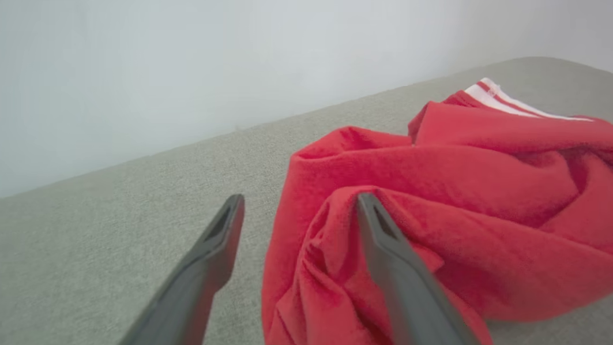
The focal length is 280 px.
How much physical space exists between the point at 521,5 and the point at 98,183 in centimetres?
84.2

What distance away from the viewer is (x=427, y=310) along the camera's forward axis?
63mm

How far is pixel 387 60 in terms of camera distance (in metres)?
0.550

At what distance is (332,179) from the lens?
0.455 feet

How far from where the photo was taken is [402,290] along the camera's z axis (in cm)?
7.0

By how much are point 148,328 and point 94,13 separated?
42.8 cm

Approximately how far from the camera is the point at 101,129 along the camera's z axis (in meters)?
0.400

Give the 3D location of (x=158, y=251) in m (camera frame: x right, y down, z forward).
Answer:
(-0.099, 0.053, 0.179)

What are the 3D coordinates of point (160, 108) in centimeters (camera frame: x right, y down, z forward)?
(-22.1, -9.8, 42.1)

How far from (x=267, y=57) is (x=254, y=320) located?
0.410m

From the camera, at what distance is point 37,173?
0.386 m

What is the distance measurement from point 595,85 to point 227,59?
0.555 meters

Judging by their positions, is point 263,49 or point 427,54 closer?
point 263,49

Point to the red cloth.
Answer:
(447, 217)

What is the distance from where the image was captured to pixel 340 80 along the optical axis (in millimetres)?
531

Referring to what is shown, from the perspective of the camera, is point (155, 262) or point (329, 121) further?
point (329, 121)

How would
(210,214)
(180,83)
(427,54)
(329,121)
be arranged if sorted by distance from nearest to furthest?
(210,214), (329,121), (180,83), (427,54)

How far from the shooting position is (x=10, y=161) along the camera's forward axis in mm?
364
